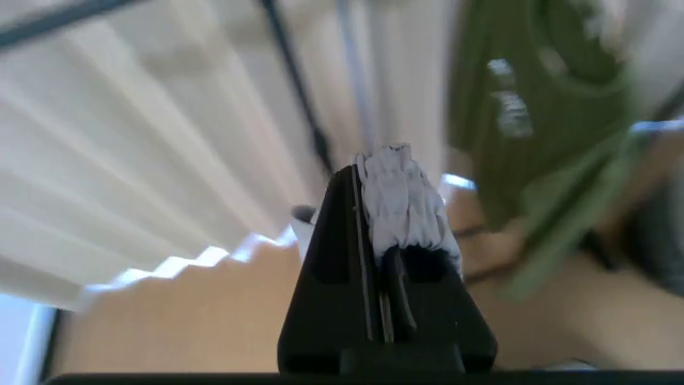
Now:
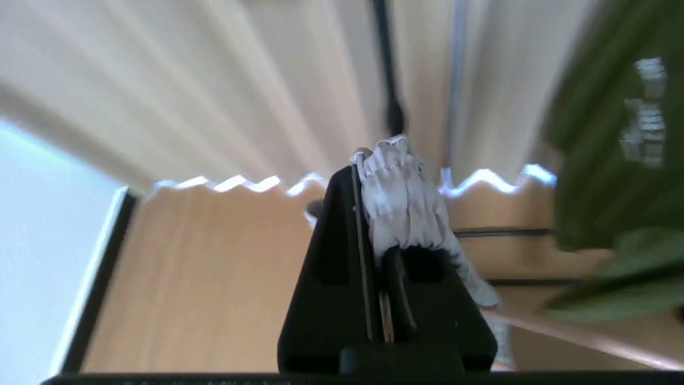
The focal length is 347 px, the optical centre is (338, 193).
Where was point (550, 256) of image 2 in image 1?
[488, 241]
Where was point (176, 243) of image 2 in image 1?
[123, 347]
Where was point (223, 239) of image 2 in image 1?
[177, 326]
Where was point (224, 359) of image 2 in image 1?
out of view
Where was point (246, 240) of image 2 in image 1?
[202, 319]
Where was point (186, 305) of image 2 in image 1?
out of view
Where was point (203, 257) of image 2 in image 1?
[157, 353]
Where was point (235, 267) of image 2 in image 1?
[196, 353]
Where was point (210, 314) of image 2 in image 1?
out of view
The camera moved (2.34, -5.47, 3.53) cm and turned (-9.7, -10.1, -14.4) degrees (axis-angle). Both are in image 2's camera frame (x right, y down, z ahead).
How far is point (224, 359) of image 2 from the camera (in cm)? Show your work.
Match in image 1: out of view, so can't triangulate
Depth ≈ 126.1 cm
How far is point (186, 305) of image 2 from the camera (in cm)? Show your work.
Match in image 1: out of view, so can't triangulate
Depth ≈ 138.4 cm
